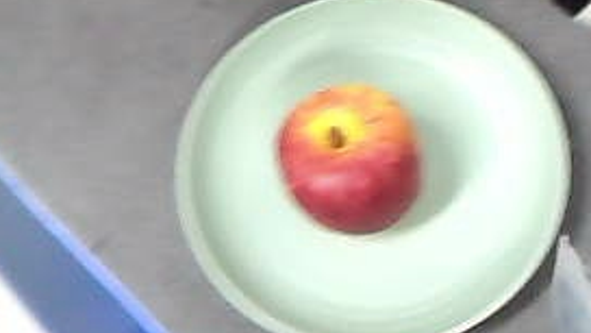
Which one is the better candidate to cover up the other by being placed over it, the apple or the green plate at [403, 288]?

the green plate

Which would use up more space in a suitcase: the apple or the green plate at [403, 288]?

the green plate

